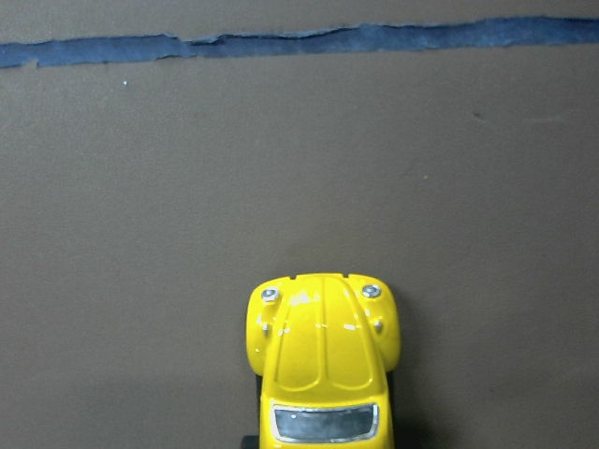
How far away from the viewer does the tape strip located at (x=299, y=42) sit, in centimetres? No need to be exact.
15 centimetres
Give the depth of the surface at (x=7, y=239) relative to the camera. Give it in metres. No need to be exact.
0.16 metres
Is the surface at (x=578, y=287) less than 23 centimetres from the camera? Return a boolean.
True
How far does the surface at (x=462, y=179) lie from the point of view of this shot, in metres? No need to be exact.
0.15 metres
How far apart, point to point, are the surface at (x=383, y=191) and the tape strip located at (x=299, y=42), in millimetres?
58 millimetres
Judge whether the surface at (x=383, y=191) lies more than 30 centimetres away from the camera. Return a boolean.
False
